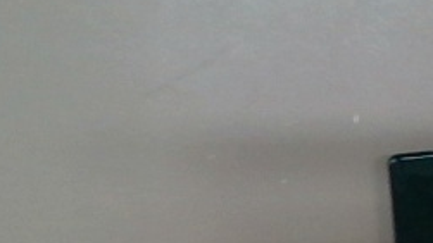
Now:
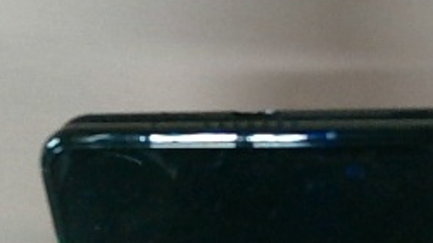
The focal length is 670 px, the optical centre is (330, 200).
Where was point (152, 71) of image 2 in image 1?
[118, 119]
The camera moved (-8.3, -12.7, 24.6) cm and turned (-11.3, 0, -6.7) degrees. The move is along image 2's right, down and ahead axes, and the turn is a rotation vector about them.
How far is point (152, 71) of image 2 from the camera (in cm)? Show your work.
In image 1: (118, 119)
Lens distortion: small
Without the rotation = (118, 119) rotated by (11.3, 0, 6.7) degrees = (127, -46)
Parallax in y = -46 − 71 = -117 px
Pixels from centre = -46 − 200 = -246 px
Depth = (focal length × move down − pixels from centre × move ahead) / parallax = (670 × (-12.7) − (-246) × 24.6) / (-117) = (-8509 − (-6051.6)) / (-117) = -2457.4 / (-117) = 21.0 cm
